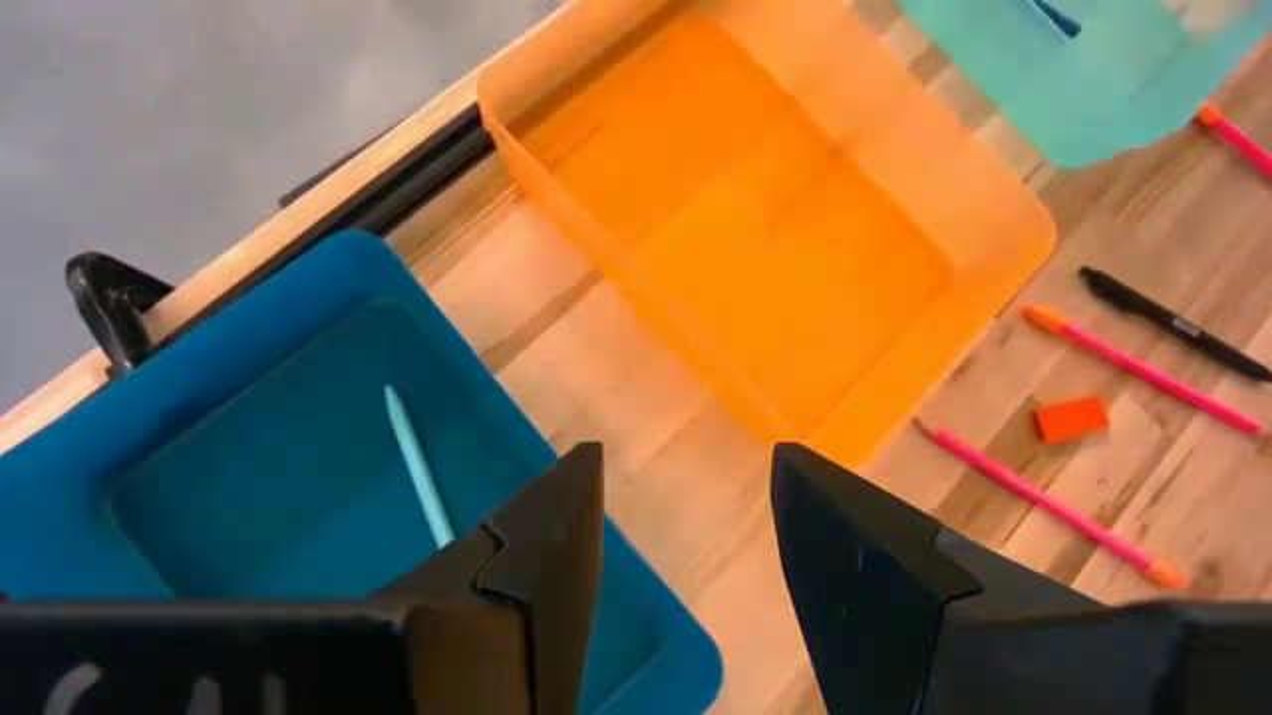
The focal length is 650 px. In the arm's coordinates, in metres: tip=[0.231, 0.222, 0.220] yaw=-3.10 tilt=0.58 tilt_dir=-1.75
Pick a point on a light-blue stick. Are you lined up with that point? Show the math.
Light-blue stick: pixel (404, 429)
Going straight down, the gripper lands at: (599, 496)
Gap right in the picture: about -0.099 m
Gap up in the picture: about 0.033 m
Picture right, in the arm's axes = (cos(yaw), sin(yaw)) = (cos(-3.10), sin(-3.10)) = (-0.999, -0.042)
Picture up, in the arm's axes = (-sin(yaw), cos(yaw)) = (0.042, -0.999)
Move = gap right * picture right + gap up * picture up = -0.099 * (-0.999, -0.042) + 0.033 * (0.042, -0.999) = (0.100, -0.029) m
Goal = tip + move = (0.231, 0.222) + (0.100, -0.029) = (0.331, 0.193) m
Distance to move = sqrt(0.100^2 + (-0.029)^2) = 0.104 m
Lined up (within 0.02 m)? 0.104 >= 0.02, so no
